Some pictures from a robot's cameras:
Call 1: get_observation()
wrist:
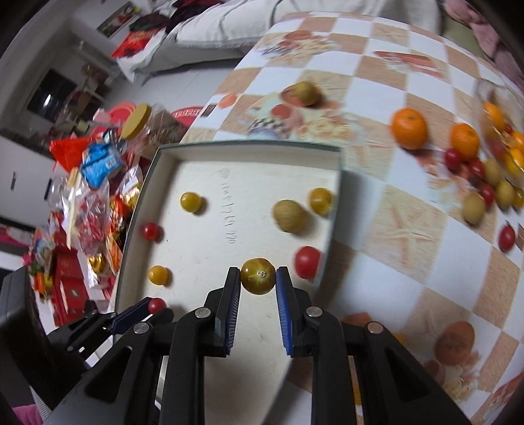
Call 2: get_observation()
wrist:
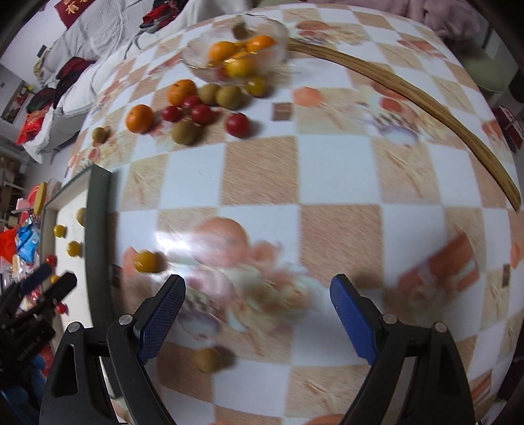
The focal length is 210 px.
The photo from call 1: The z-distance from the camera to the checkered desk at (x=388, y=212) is 14.5 cm.
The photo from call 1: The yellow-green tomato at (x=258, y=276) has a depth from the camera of 11.2 cm.
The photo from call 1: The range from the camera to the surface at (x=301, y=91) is 18.5 cm.
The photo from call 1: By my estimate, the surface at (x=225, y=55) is 97.6 cm from the camera.
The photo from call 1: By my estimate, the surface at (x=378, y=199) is 15.0 cm from the camera.
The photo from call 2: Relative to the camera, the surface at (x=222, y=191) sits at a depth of 17.2 cm.
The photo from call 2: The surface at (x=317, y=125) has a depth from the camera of 17.0 cm.
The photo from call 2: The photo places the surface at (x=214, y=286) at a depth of 15.4 cm.
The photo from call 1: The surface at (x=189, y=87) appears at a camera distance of 135.6 cm.
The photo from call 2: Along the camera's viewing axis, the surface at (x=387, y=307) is 12.1 cm out.
